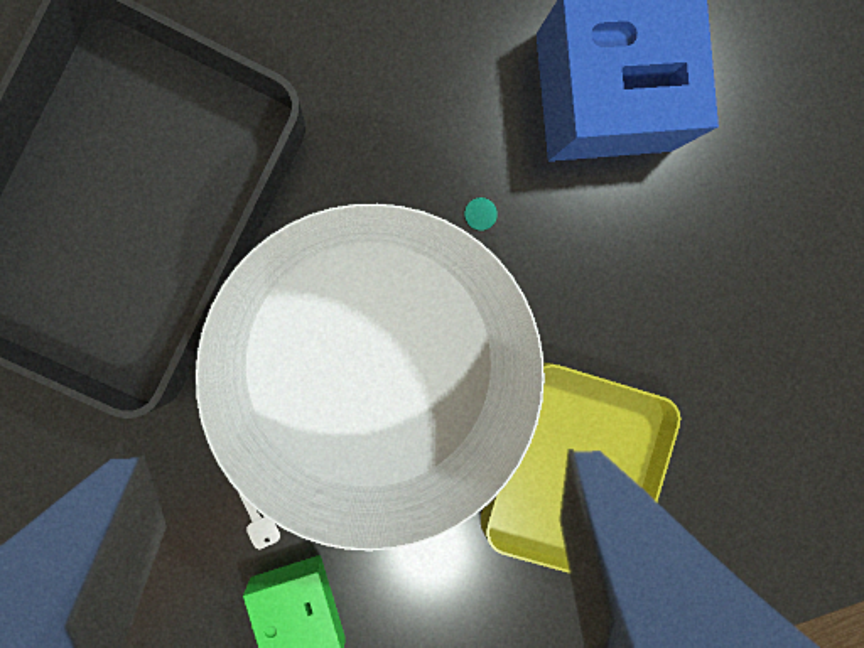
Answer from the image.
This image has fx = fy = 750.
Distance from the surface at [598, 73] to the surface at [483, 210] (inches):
4.9
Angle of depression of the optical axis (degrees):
84
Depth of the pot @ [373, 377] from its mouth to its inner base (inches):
4.6
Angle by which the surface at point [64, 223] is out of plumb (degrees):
90
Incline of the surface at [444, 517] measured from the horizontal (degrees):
88
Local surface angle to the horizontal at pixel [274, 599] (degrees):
0
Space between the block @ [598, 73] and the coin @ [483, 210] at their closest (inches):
2.1
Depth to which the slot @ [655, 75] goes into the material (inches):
1.2
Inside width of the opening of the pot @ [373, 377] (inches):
7.8
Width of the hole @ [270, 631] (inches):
0.3
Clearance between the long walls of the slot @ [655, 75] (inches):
0.6
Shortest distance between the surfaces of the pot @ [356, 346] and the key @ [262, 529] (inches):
1.3
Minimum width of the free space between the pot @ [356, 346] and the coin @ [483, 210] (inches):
1.4
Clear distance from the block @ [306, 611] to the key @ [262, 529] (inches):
0.7
